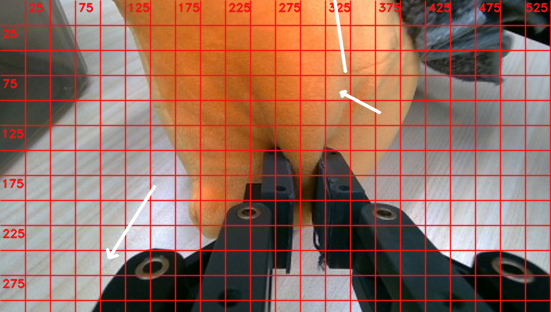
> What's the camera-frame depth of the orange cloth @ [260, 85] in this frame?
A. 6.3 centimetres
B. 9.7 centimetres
B
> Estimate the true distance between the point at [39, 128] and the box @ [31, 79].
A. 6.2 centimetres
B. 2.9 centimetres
B
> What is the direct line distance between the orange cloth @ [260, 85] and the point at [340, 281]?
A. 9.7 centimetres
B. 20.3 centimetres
A
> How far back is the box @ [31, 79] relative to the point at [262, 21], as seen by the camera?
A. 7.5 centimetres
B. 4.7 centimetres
A
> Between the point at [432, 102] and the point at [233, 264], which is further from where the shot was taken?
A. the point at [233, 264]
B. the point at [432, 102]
B
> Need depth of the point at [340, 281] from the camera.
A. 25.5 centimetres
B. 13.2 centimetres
B
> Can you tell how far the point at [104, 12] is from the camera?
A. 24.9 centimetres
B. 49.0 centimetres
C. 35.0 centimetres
A
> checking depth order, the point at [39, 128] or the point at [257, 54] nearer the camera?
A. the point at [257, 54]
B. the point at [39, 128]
A
